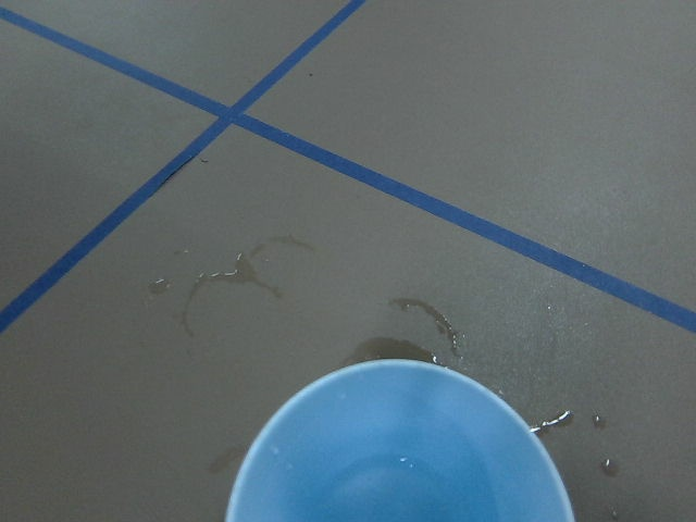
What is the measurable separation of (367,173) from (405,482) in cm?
16.1

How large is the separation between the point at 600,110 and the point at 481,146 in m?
0.078

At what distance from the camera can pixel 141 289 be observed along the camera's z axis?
244mm

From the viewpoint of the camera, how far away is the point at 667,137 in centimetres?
28.1

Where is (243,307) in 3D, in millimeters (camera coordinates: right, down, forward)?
(-50, 23, 236)

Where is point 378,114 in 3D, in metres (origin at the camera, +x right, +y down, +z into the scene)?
(0.018, -0.087, 0.302)

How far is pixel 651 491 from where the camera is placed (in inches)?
7.30

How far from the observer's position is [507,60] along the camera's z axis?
32.4 cm

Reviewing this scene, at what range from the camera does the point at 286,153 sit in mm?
289

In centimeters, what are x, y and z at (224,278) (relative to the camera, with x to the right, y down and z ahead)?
(-6.0, 1.0, 24.5)

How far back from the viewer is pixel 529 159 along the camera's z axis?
277mm

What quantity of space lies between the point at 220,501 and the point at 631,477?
0.511 ft

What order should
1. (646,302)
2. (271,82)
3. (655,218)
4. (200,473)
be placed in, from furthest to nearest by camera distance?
1. (271,82)
2. (655,218)
3. (646,302)
4. (200,473)

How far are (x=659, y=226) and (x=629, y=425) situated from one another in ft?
0.347

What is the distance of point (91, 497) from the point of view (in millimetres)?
193

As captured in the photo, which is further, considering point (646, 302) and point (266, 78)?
point (266, 78)

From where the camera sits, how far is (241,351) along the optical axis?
0.224 metres

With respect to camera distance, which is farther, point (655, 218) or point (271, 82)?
point (271, 82)

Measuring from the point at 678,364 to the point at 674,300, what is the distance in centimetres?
3.2

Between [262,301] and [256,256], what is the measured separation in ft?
0.088

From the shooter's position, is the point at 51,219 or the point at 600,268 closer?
the point at 600,268

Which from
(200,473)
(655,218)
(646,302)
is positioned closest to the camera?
(200,473)

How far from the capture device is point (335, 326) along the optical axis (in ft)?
0.748
